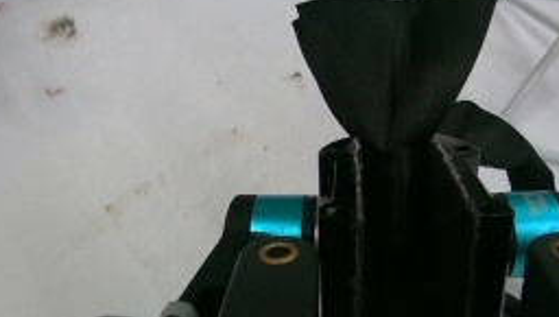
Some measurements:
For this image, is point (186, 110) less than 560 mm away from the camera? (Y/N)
Y

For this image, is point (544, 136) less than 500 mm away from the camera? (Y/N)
Y

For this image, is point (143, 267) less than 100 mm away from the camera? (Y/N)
N

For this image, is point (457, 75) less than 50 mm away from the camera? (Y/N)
N

